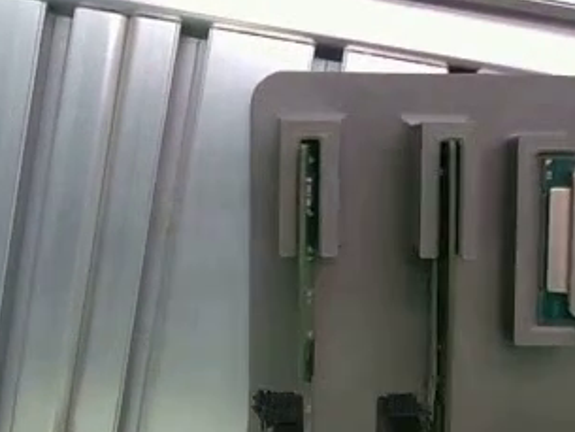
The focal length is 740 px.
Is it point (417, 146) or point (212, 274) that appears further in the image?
point (212, 274)

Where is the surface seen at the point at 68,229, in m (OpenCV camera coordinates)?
(-0.065, 0.004, 0.224)

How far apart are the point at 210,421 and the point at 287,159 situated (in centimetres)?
8.6

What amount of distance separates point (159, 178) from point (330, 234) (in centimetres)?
6.0

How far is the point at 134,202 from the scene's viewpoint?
0.730ft

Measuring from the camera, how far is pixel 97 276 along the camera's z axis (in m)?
0.22

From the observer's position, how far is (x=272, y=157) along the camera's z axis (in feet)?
0.70

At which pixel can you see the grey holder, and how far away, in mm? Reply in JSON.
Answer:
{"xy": [368, 295], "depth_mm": 213}

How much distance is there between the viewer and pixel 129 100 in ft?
0.72

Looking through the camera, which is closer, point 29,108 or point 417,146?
point 417,146

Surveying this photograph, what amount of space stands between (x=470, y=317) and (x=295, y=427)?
0.306 feet

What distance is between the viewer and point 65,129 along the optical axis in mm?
222

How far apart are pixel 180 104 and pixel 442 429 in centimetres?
12.0

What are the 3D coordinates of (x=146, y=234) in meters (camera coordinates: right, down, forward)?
(-0.042, 0.005, 0.223)

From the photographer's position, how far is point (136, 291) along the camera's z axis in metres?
0.22

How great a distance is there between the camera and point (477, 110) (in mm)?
211

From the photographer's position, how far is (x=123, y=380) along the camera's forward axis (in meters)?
0.23
